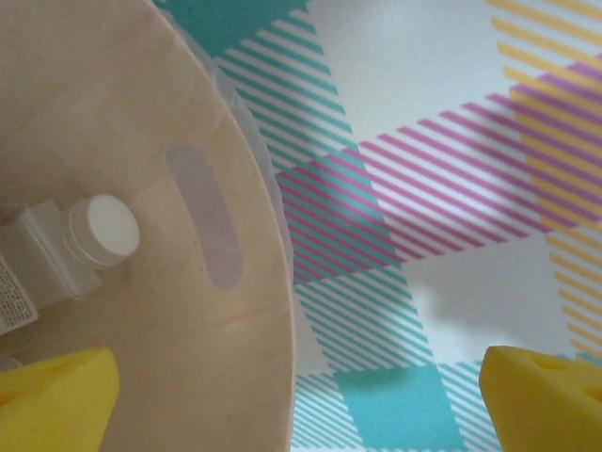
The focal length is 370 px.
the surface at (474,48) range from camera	19.5cm
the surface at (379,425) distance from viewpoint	32.0cm
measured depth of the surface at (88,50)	16.3cm
